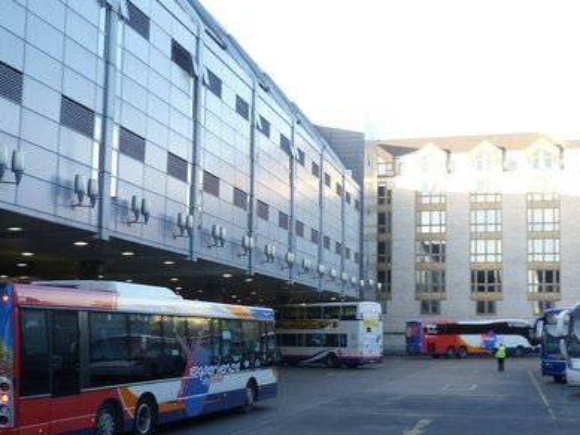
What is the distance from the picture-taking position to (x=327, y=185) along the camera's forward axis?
60.9 m

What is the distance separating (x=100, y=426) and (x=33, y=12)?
1244 cm

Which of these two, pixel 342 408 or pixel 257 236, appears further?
pixel 257 236

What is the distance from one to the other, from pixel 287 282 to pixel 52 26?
27.3 meters

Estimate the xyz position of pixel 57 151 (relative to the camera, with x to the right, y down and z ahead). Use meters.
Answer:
(-6.50, -1.85, 23.61)

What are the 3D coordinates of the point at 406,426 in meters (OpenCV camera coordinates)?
(2.63, 4.75, 19.30)

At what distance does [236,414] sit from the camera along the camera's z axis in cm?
2180

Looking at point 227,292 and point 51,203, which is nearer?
point 51,203

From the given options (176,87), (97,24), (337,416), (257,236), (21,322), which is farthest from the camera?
(257,236)

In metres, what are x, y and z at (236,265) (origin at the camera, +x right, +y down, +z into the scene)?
(-2.42, 2.19, 38.29)

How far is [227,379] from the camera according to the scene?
2081 centimetres

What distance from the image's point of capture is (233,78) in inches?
1571

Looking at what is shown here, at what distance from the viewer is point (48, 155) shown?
2316 centimetres

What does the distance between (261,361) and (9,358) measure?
444 inches

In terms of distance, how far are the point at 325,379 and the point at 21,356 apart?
26.6m

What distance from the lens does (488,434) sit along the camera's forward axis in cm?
1812

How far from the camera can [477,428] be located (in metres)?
19.2

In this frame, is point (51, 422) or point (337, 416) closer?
point (51, 422)

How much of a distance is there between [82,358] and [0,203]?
777cm

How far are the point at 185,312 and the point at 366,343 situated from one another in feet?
102

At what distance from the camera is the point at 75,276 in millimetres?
42025

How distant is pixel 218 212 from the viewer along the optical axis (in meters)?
36.2

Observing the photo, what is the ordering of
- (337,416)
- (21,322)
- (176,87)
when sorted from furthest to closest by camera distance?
1. (176,87)
2. (337,416)
3. (21,322)
